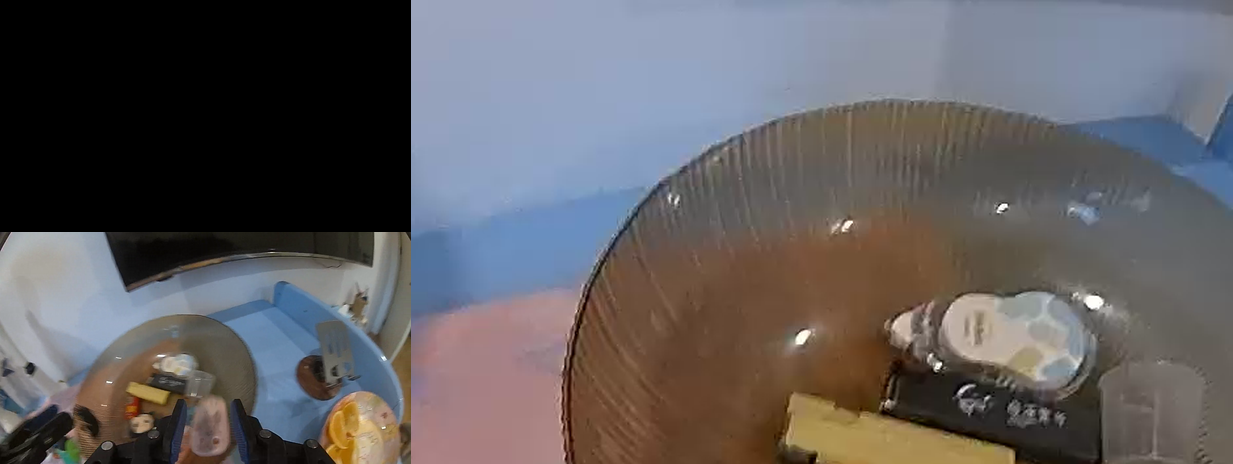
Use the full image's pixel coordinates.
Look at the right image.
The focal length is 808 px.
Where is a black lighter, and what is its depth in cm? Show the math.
Position in the image: (992, 417)
Endpoints: (882, 401), (1100, 438)
Size in the image = sqrt((1100 - 882)**2 + (438 - 401)**2) = 221 px
Real size ~ 8.1 cm
Depth = focal length * real size / size in the image = 808 * 8.1 / 221 = 29.6 cm
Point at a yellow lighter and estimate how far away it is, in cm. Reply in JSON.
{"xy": [898, 453], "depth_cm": 25.9}
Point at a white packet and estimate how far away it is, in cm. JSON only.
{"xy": [1002, 334], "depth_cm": 29.8}
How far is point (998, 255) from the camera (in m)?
0.306
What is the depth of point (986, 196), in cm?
30.3
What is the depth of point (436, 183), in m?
0.301
